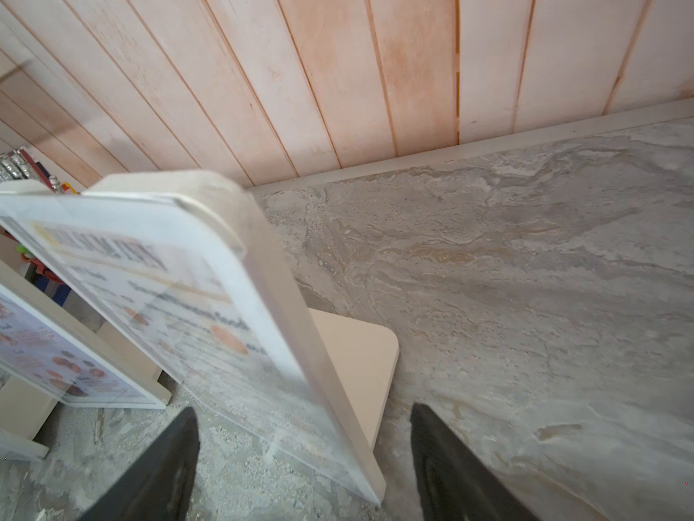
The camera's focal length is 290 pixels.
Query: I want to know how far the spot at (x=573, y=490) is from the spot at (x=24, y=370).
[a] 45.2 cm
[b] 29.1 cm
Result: [a]
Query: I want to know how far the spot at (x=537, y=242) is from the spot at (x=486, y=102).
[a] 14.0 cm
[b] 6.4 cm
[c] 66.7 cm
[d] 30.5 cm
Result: [a]
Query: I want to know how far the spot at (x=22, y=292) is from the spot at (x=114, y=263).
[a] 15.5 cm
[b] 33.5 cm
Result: [a]
